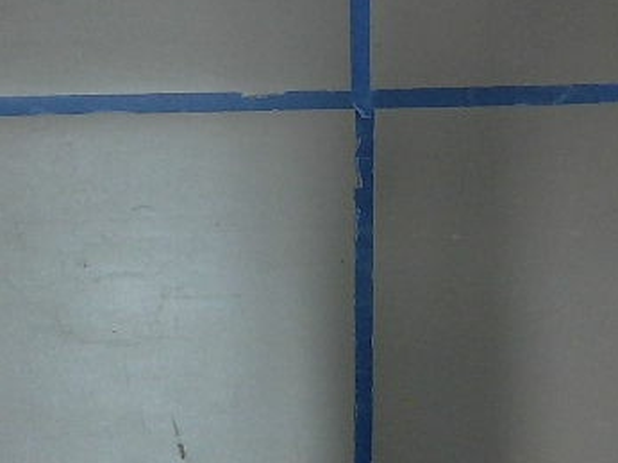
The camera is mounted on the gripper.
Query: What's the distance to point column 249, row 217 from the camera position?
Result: 44.3cm.
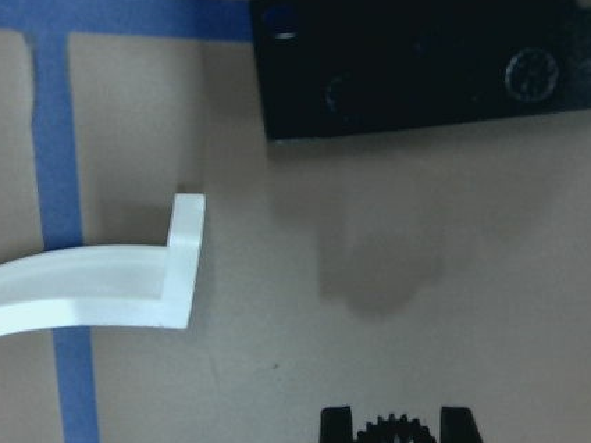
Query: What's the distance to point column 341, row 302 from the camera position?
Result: 18.8cm.
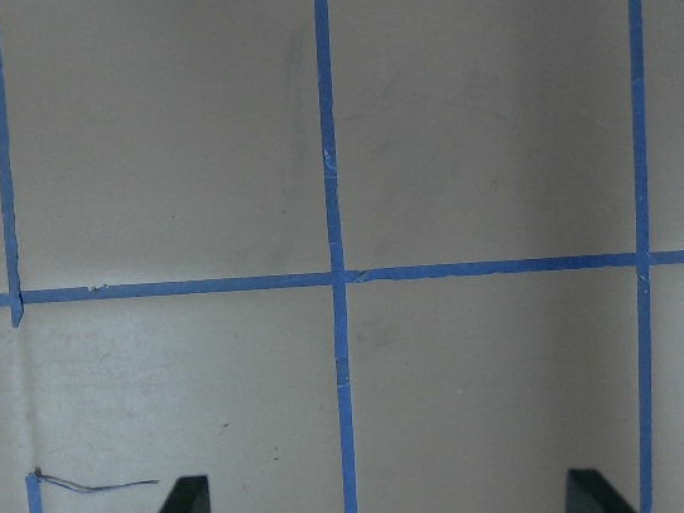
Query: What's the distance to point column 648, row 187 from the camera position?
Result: 45.7cm.
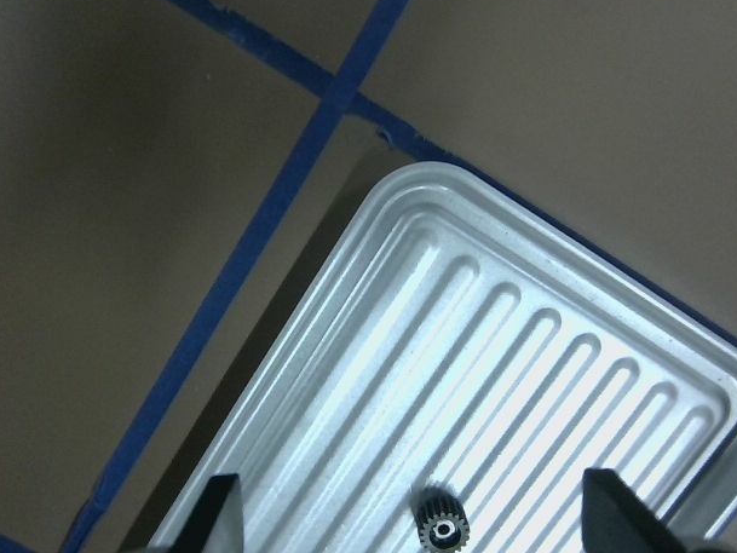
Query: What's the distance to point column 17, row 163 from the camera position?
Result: 21.4cm.
